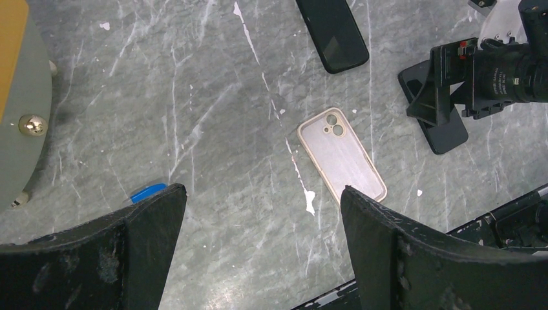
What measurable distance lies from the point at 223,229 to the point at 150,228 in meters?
0.261

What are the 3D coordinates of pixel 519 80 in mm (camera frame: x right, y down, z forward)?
(260, -80, 290)

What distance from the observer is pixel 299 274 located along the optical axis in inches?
14.61

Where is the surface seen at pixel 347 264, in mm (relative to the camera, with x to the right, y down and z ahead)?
(104, 150, 386)

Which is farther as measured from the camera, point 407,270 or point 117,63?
point 117,63

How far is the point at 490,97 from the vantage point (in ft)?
1.078

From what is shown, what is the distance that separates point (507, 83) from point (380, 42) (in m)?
0.199

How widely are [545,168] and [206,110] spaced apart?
582 mm

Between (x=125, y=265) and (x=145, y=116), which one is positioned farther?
(x=145, y=116)

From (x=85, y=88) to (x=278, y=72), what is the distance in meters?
0.254

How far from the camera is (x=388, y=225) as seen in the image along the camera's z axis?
89mm

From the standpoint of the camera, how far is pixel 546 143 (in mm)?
491

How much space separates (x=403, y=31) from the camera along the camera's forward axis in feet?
1.511

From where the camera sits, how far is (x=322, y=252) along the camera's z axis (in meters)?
0.382

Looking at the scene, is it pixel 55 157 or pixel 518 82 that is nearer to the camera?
pixel 518 82

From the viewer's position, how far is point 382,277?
92 millimetres

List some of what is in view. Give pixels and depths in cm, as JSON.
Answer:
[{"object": "pale beige phone case", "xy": [339, 155], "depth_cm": 40.6}]

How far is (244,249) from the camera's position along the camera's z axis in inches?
14.23
